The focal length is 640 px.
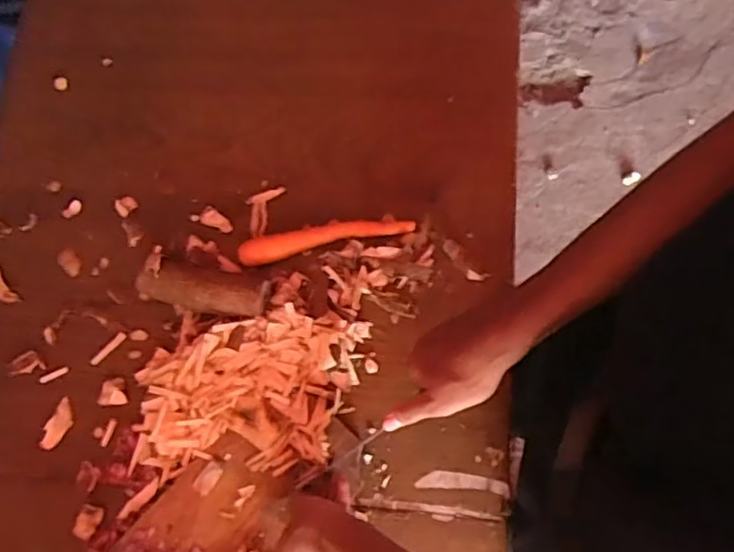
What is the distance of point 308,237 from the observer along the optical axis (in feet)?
2.20

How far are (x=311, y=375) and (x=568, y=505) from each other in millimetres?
316

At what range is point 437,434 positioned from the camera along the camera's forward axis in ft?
2.06

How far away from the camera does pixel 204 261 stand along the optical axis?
0.69 meters

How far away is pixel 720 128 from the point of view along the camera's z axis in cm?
37.8

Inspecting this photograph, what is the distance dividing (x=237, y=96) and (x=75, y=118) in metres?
0.20

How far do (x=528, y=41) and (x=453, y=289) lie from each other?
47.08 inches

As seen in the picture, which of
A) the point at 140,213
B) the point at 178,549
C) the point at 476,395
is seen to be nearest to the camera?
the point at 476,395

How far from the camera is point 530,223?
151.3 cm

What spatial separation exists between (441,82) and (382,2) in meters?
0.13

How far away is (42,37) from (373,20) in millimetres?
404

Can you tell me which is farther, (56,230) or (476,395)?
(56,230)

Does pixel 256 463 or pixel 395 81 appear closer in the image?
pixel 256 463

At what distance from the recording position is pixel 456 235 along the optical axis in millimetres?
681

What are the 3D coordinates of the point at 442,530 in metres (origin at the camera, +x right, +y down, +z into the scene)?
(0.072, 0.241, 0.606)

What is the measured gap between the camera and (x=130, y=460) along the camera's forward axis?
2.073ft

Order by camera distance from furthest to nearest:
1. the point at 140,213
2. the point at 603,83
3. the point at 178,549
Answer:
the point at 603,83 > the point at 140,213 > the point at 178,549

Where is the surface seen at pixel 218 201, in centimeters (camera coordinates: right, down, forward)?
(-16.5, -8.3, 71.2)

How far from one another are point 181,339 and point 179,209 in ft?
0.49

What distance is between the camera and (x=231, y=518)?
60.6 centimetres

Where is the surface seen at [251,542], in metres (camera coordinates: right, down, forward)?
(-0.109, 0.251, 0.603)

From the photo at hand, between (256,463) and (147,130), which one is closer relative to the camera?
(256,463)

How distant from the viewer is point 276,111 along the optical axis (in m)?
0.74
